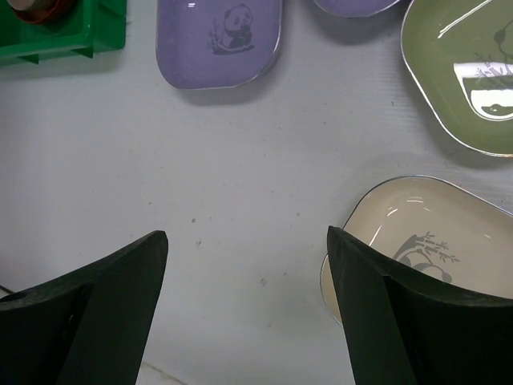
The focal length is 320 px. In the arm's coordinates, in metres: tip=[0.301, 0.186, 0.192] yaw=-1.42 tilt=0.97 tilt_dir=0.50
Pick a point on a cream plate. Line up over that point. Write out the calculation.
Cream plate: pixel (433, 233)
Going straight down, the gripper lands at: (332, 216)
Error right in the picture ≈ 0.083 m
Error up in the picture ≈ -0.013 m
Picture right, in the arm's axes = (cos(yaw), sin(yaw)) = (cos(-1.42), sin(-1.42)) = (0.150, -0.989)
Picture up, in the arm's axes = (-sin(yaw), cos(yaw)) = (0.989, 0.150)
Move = error right · picture right + error up · picture up = 0.083 · (0.150, -0.989) + (-0.013) · (0.989, 0.150) = (0.000, -0.084) m
Target = tip + move = (0.301, 0.186) + (0.000, -0.084) = (0.301, 0.102) m
Distance to move = √(0.000² + (-0.084)²) = 0.084 m
Lined up to begin with (within 0.02 m)? 0.084 ≥ 0.02, so no
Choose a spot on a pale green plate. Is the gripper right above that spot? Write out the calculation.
Pale green plate: pixel (457, 72)
Going straight down, the gripper lands at: (332, 216)
Error right in the picture ≈ 0.102 m
Error up in the picture ≈ 0.113 m
Picture right, in the arm's axes = (cos(yaw), sin(yaw)) = (cos(-1.42), sin(-1.42)) = (0.150, -0.989)
Picture up, in the arm's axes = (-sin(yaw), cos(yaw)) = (0.989, 0.150)
Move = error right · picture right + error up · picture up = 0.102 · (0.150, -0.989) + 0.113 · (0.989, 0.150) = (0.127, -0.084) m
Target = tip + move = (0.301, 0.186) + (0.127, -0.084) = (0.428, 0.102) m
Distance to move = √(0.127² + (-0.084)²) = 0.152 m
Lined up (within 0.02 m)? 0.152 ≥ 0.02, so no
